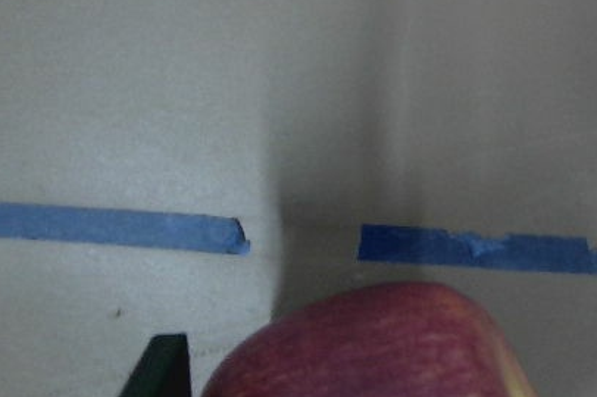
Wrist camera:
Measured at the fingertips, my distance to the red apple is 2.1 centimeters.
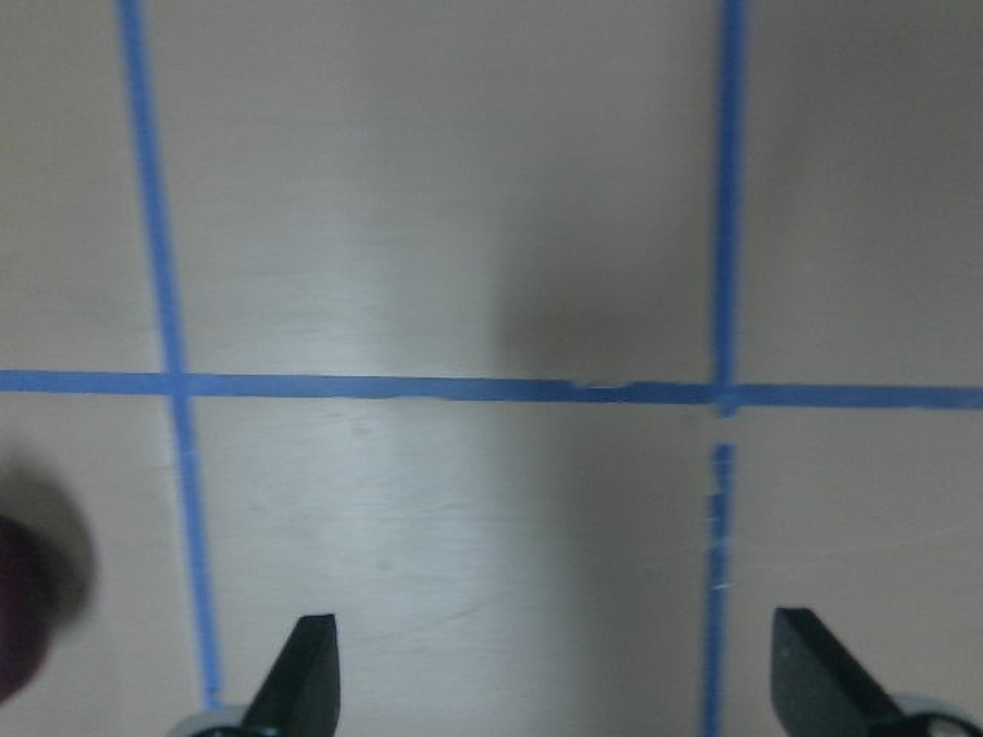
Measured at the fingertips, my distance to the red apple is 26.7 centimeters.
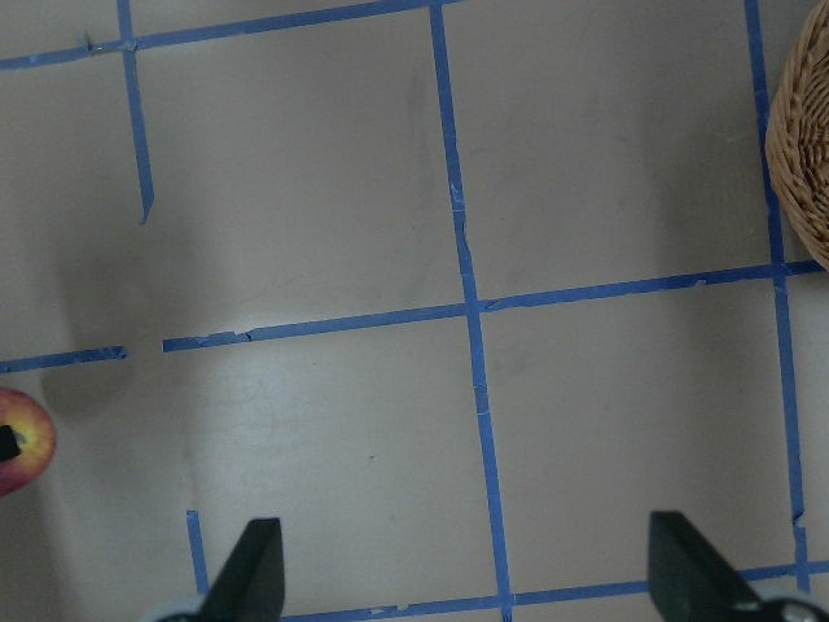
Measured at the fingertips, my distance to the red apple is 38.9 centimeters.
